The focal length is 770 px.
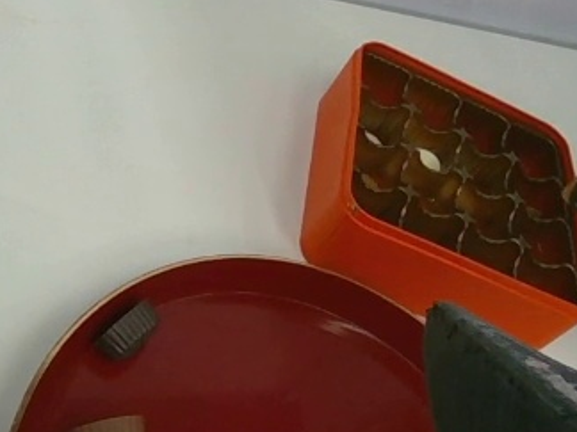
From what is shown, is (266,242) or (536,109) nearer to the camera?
(266,242)

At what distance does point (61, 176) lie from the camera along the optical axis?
44.1 centimetres

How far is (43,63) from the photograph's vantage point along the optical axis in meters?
0.49

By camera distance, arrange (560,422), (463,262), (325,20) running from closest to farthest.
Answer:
1. (560,422)
2. (463,262)
3. (325,20)

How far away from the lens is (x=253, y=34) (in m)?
0.61

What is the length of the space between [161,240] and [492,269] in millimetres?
199

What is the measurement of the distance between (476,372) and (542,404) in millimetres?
23

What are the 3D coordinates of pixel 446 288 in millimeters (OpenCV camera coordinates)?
(96, 45, 489)

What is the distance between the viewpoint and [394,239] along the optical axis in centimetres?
46.2

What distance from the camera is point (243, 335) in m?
0.43

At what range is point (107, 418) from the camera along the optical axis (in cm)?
33.7

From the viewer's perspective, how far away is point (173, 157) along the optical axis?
49.2 centimetres

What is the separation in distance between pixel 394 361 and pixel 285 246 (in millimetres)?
97

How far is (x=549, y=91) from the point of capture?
78.4 centimetres

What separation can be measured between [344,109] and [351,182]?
5.8 centimetres

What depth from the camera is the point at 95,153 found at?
46.3 cm

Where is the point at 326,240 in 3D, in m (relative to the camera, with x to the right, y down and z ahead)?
(0.022, 0.015, 0.476)

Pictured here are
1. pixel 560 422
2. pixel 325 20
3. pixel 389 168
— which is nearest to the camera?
pixel 560 422

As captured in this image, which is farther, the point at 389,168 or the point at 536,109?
the point at 536,109

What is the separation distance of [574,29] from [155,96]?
555mm

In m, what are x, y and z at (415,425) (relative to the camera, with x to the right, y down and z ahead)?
(0.071, 0.120, 0.449)

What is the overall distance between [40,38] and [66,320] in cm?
21.6

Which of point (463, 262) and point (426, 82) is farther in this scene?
point (426, 82)
